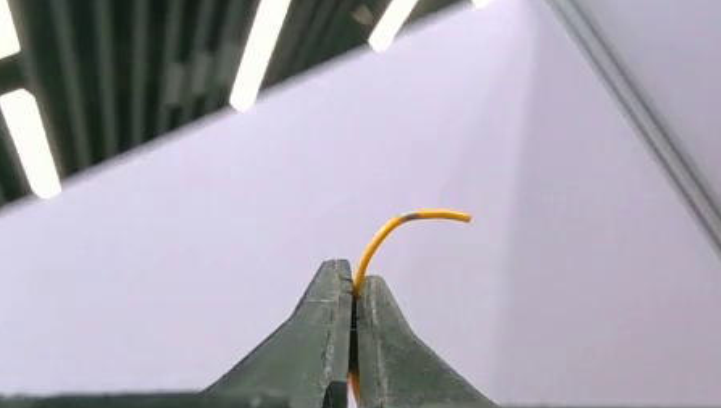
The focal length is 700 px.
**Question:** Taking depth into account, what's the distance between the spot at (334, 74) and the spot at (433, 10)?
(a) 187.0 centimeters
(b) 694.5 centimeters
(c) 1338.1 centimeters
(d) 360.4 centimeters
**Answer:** (d) 360.4 centimeters

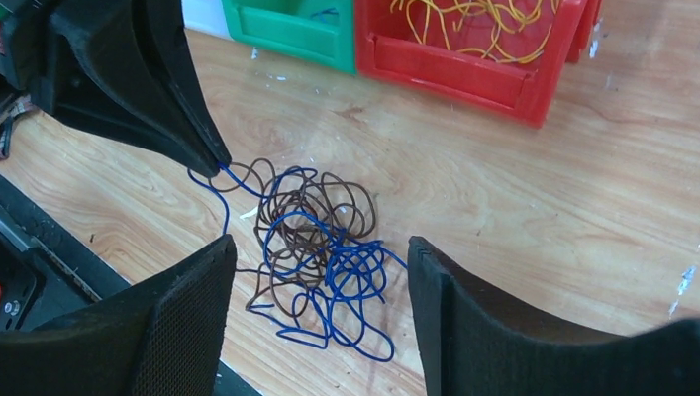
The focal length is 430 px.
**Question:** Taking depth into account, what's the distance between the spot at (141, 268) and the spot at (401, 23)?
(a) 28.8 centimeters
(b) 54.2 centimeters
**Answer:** (a) 28.8 centimeters

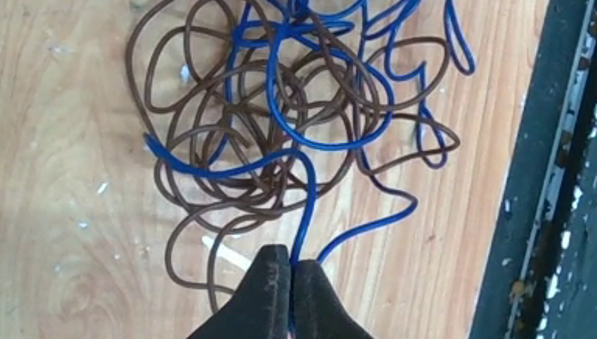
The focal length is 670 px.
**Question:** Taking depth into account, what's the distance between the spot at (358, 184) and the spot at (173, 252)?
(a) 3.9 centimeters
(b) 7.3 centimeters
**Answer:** (b) 7.3 centimeters

